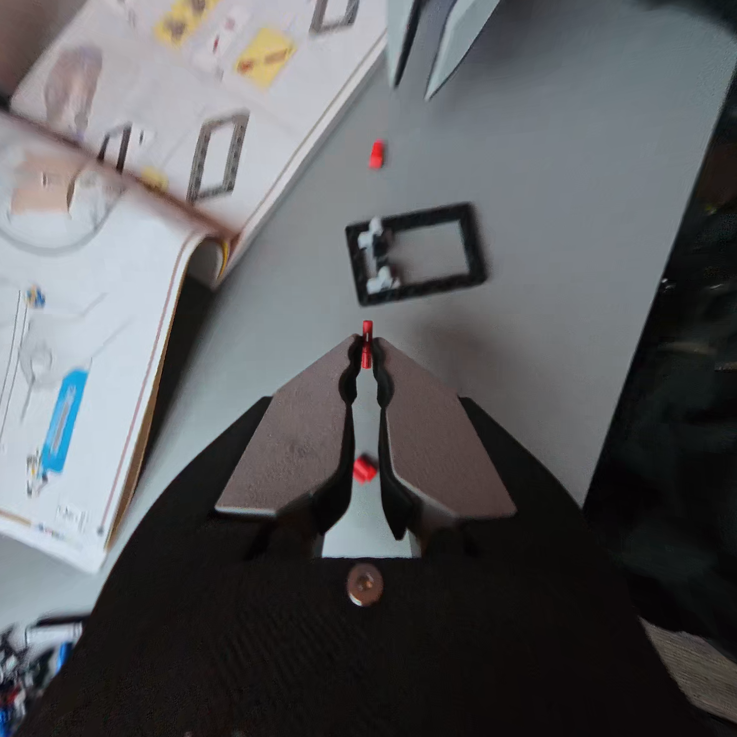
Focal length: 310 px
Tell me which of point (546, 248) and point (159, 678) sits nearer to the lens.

point (159, 678)

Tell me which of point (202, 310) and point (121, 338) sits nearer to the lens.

point (121, 338)

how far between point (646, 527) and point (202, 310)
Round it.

~32 cm

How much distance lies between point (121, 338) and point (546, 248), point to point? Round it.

~28 cm

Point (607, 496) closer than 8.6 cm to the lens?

no

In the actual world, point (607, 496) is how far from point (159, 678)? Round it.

~26 cm

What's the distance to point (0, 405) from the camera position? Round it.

~19 cm

